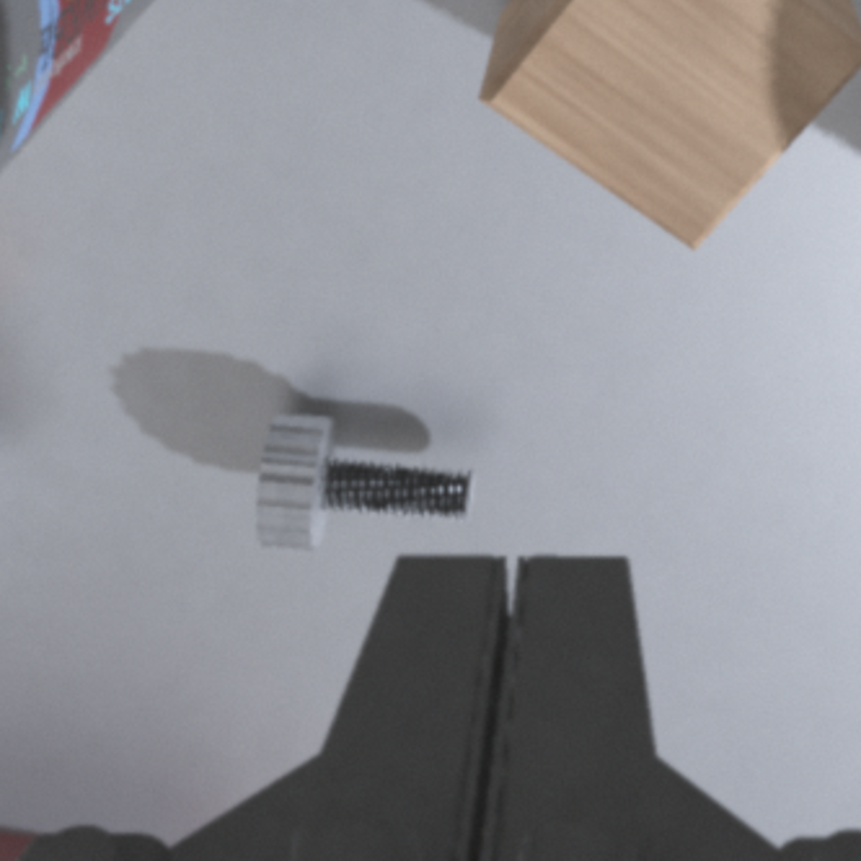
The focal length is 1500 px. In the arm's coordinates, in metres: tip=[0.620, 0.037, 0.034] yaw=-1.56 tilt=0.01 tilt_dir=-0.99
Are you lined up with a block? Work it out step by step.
Block: pixel (673, 40)
Where the gripper would land: (575, 89)
Gap right in the picture ≈ 0.014 m
Gap up in the picture ≈ 0.008 m
Picture right, in the arm's axes = (cos(yaw), sin(yaw)) = (cos(-1.56), sin(-1.56)) = (0.011, -1.000)
Picture up, in the arm's axes = (-sin(yaw), cos(yaw)) = (1.000, 0.011)
Move = gap right · picture right + gap up · picture up = 0.014 · (0.011, -1.000) + 0.008 · (1.000, 0.011) = (0.008, -0.014) m
Target = tip + move = (0.620, 0.037) + (0.008, -0.014) = (0.628, 0.023) m
Distance to move = √(0.008² + (-0.014)²) = 0.016 m
Lined up (within 0.02 m)? 0.016 < 0.02, so yes
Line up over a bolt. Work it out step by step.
Bolt: pixel (334, 482)
Where the gripper would land: (575, 89)
Gap right in the picture ≈ -0.046 m
Gap up in the picture ≈ -0.085 m
Picture right, in the arm's axes = (cos(yaw), sin(yaw)) = (cos(-1.56), sin(-1.56)) = (0.011, -1.000)
Picture up, in the arm's axes = (-sin(yaw), cos(yaw)) = (1.000, 0.011)
Move = gap right · picture right + gap up · picture up = -0.046 · (0.011, -1.000) + (-0.085) · (1.000, 0.011) = (-0.086, 0.045) m
Target = tip + move = (0.620, 0.037) + (-0.086, 0.045) = (0.534, 0.082) m
Distance to move = √((-0.086)² + 0.045²) = 0.097 m
Lined up already (within 0.02 m)? 0.097 ≥ 0.02, so no
